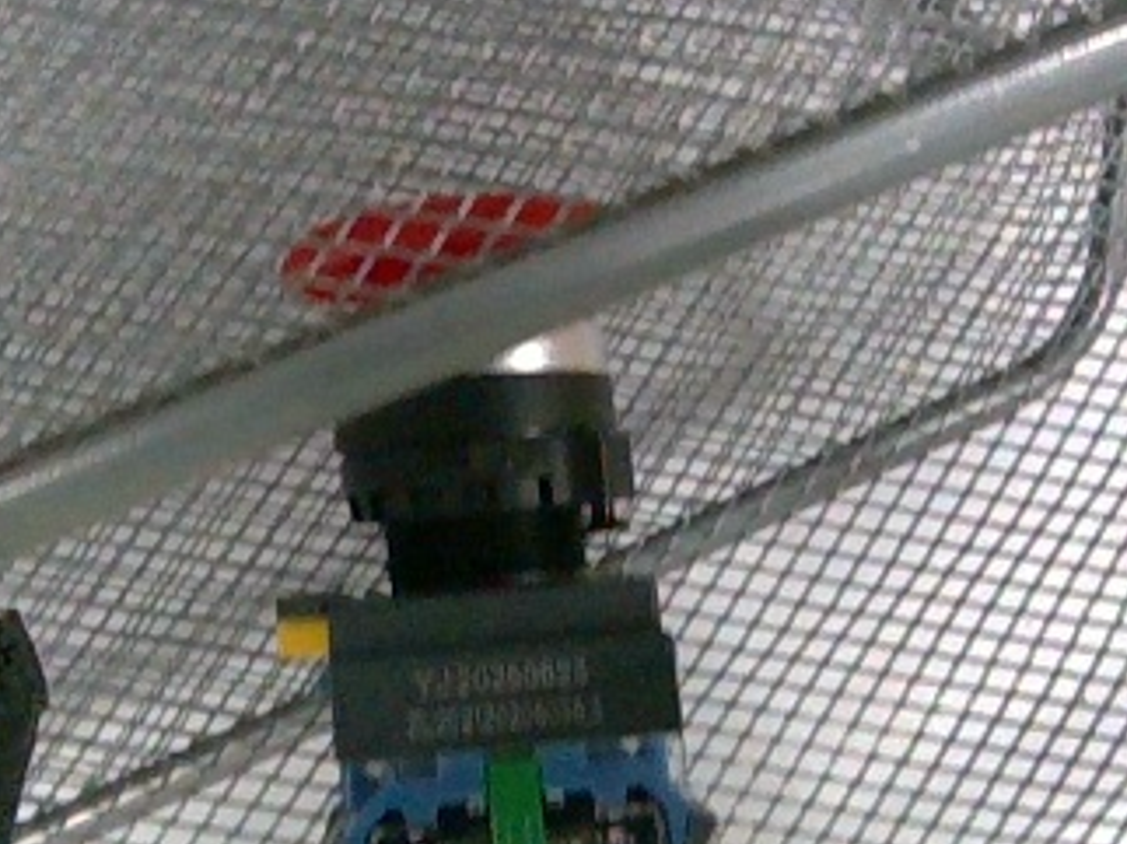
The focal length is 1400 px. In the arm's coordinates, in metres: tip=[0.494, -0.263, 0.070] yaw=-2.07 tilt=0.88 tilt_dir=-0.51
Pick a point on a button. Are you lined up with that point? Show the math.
Button: at (512, 793)
Spot straight below the gripper: (540, 684)
Offset right in the picture ≈ -0.002 m
Offset up in the picture ≈ -0.009 m
Picture right, in the arm's axes = (cos(yaw), sin(yaw)) = (cos(-2.07), sin(-2.07)) = (-0.479, -0.878)
Picture up, in the arm's axes = (-sin(yaw), cos(yaw)) = (0.878, -0.479)
Move = offset right × picture right + offset up × picture up = -0.002 × (-0.479, -0.878) + (-0.009) × (0.878, -0.479) = (-0.007, 0.006) m
Target = tip + move = (0.494, -0.263) + (-0.007, 0.006) = (0.487, -0.257) m
Length of the move = √((-0.007)² + 0.006²) = 0.009 m
Lined up (within 0.02 m)? 0.009 < 0.02, so yes
